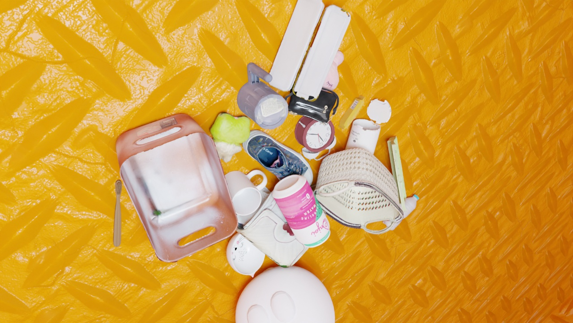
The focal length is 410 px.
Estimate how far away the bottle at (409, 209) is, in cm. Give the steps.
Endpoints: (417, 195), (388, 227)
Actual size ≈ 13.6 cm
Size in the image = √((417 - 388)² + (227 - 195)²) = 43 px
Distance from the camera = focal length · actual size / size in the image = 410 · 13.6 / 43 = 129.7 cm
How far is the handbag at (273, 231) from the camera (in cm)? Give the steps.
Endpoints: (255, 213), (299, 259)
Actual size ≈ 16.3 cm
Size in the image = √((299 - 255)² + (259 - 213)²) = 64 px
Distance from the camera = focal length · actual size / size in the image = 410 · 16.3 / 64 = 104.4 cm
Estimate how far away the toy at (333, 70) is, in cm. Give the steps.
Endpoints: (342, 52), (327, 89)
Actual size ≈ 9.4 cm
Size in the image = √((342 - 327)² + (89 - 52)²) = 40 px
Distance from the camera = focal length · actual size / size in the image = 410 · 9.4 / 40 = 96.3 cm
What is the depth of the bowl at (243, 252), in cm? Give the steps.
Endpoints: (227, 243), (259, 268)
Actual size ≈ 10.5 cm
Size in the image = √((259 - 227)² + (268 - 243)²) = 41 px
Distance from the camera = focal length · actual size / size in the image = 410 · 10.5 / 41 = 105.0 cm
